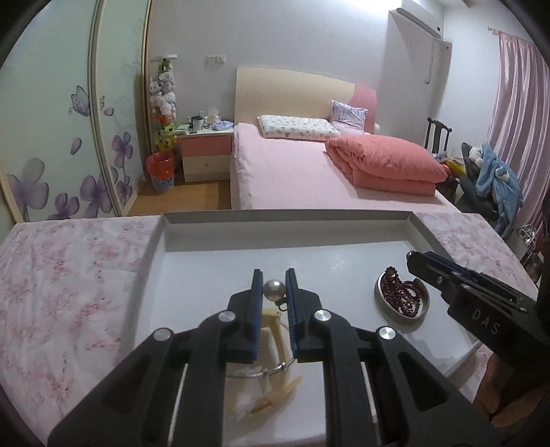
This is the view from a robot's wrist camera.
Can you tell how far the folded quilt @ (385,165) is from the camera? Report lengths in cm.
Approx. 95.1 cm.
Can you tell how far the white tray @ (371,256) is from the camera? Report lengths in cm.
Approx. 22.7 cm.
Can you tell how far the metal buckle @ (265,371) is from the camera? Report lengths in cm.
Approx. 10.6 cm.
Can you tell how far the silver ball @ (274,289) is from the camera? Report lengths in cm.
Approx. 11.6 cm.
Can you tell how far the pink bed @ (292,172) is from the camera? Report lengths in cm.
Approx. 109.8 cm.
